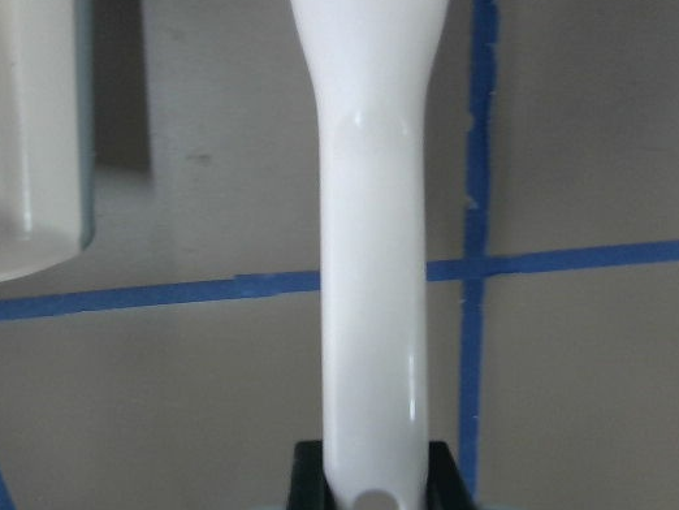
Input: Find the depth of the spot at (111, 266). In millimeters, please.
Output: 255 millimeters
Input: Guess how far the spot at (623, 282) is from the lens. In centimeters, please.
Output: 26.7 centimeters
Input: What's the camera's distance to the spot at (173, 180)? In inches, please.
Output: 9.4 inches
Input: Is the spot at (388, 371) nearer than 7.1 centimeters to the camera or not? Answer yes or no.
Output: no
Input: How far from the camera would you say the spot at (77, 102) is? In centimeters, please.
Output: 22.2 centimeters
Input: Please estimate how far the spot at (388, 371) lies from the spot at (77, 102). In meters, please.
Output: 0.162 meters
